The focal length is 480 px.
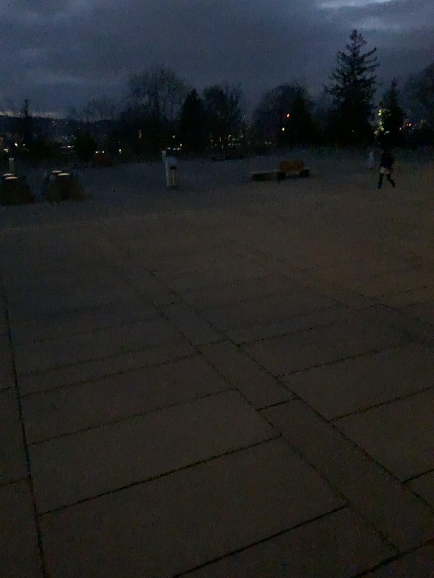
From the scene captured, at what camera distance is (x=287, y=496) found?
2.87m

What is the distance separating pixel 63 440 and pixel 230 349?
74.0 inches

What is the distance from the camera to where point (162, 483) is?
3004mm

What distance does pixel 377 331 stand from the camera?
4926 millimetres

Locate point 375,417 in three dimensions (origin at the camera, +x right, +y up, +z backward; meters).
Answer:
(1.19, -1.01, -3.59)

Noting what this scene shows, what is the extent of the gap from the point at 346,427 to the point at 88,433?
1875 mm

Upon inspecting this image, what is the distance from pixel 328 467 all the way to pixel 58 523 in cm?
166

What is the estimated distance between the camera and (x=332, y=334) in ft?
16.2

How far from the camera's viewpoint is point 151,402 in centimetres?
391

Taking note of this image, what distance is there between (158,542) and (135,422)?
113 cm

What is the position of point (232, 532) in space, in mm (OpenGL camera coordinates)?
(92, -1371, -2635)

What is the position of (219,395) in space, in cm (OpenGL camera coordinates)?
(3, -93, -399)

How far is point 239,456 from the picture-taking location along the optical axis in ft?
10.6

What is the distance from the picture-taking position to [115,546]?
257 cm

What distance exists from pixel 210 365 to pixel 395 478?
196cm

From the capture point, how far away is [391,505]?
109 inches

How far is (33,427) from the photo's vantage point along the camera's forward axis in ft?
11.8
